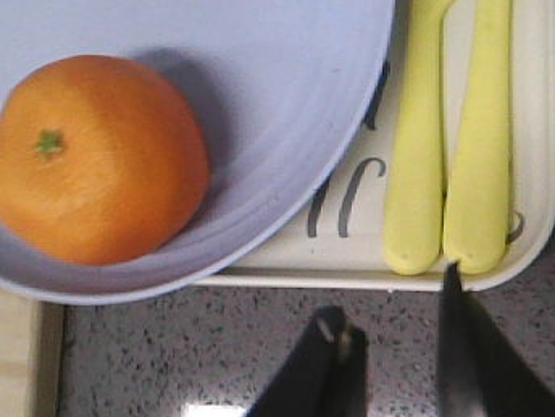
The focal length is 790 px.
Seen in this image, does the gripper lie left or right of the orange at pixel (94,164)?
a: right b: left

a

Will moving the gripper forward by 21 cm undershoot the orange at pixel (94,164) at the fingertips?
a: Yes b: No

b

